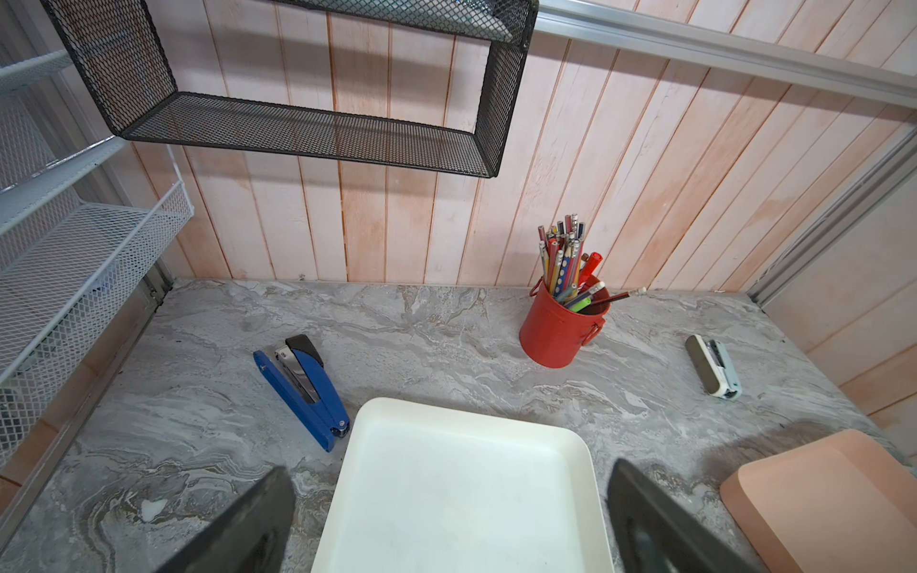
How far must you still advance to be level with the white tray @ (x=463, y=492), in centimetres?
15.7 cm

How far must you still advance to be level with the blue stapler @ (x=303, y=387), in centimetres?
23.2 cm

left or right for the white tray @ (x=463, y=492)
right

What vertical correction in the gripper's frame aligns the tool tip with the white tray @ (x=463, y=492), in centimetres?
24.9 cm down

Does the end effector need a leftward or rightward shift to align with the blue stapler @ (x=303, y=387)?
left

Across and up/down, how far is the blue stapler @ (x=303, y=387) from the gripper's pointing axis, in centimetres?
17.4 cm left, 17.8 cm down

